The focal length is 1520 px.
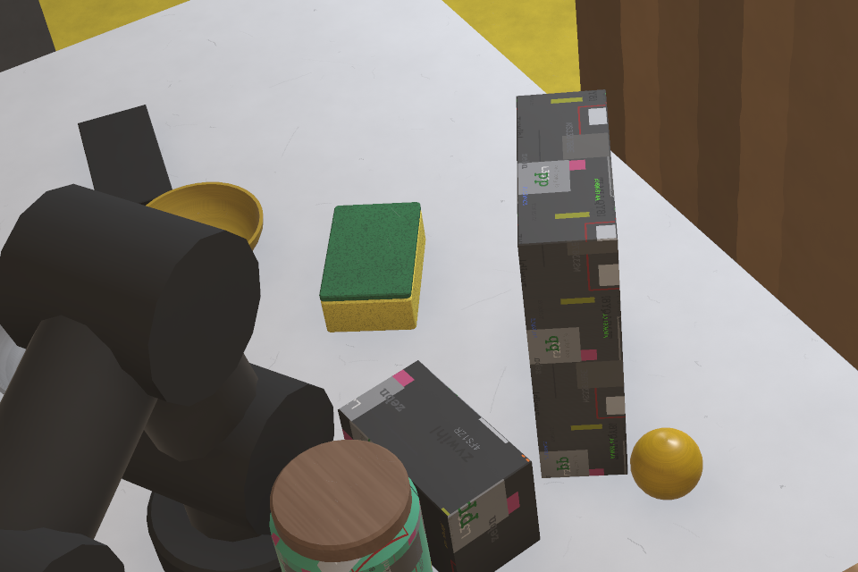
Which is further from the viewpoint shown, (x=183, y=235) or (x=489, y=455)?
(x=489, y=455)

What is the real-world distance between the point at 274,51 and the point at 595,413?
24.33 inches

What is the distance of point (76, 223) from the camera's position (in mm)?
819

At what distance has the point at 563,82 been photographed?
274.9 cm

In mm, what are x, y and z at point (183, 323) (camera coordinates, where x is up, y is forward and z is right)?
(-20, 805, -130)

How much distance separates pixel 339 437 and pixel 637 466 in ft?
0.728

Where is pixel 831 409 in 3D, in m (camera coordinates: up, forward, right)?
(-0.086, 1.052, 0.279)

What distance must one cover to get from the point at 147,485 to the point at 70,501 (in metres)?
0.182

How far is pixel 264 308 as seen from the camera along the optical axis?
1.195 meters

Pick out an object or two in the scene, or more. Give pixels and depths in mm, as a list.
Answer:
- ball (666, 463): 980 mm
- jar (348, 512): 866 mm

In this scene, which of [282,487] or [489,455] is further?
[489,455]

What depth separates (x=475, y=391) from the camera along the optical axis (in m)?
1.104

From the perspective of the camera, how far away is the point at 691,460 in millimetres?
984

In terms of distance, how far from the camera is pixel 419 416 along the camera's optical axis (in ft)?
3.227

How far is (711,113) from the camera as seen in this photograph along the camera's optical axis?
1.634 m

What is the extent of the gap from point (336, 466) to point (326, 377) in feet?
0.802

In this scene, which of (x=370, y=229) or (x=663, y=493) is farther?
(x=370, y=229)

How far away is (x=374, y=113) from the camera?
1367 millimetres
